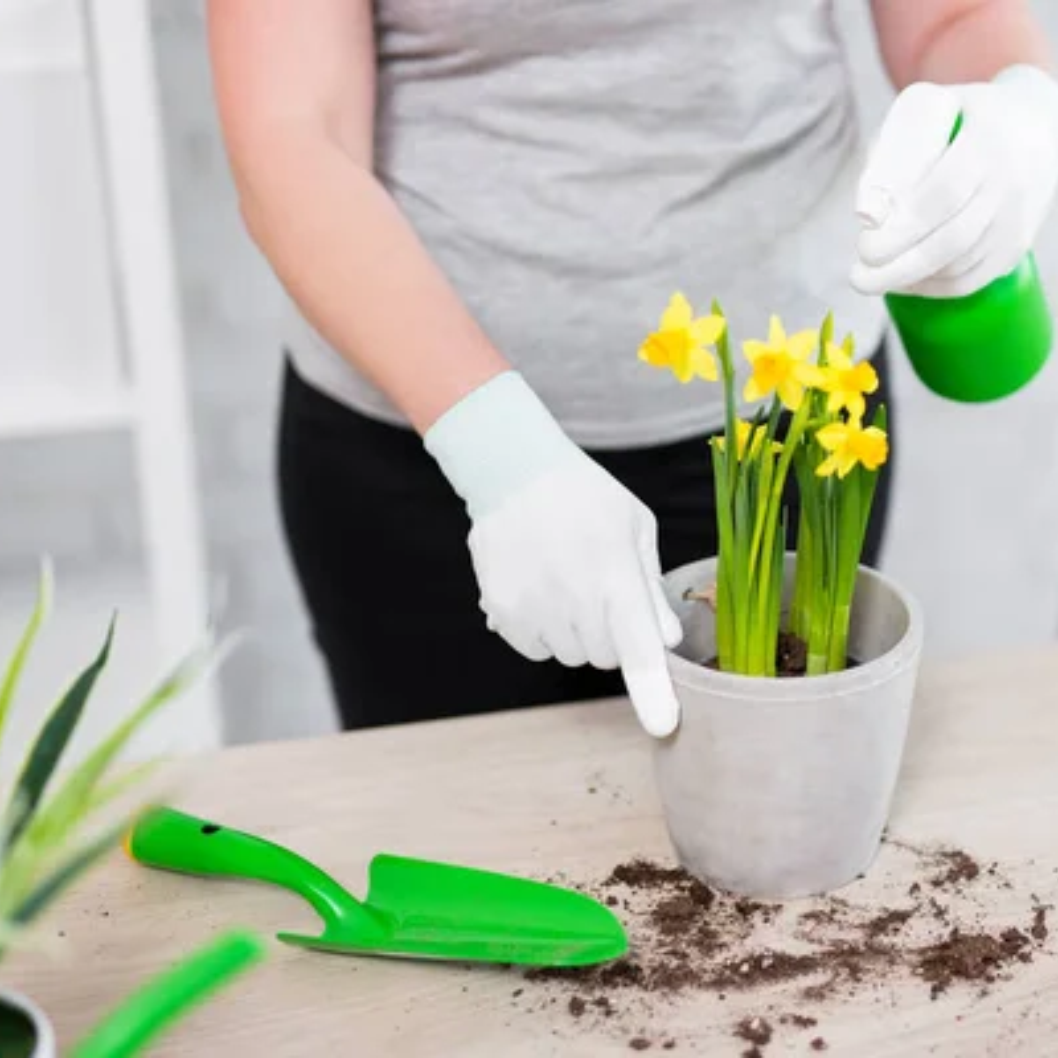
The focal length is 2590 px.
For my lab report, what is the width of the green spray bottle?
approx. 0.08 m

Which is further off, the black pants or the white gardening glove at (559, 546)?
the black pants

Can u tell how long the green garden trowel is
approx. 0.24 m

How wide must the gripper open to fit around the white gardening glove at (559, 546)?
approx. 0.10 m

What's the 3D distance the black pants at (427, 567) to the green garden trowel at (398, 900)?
approx. 0.48 m

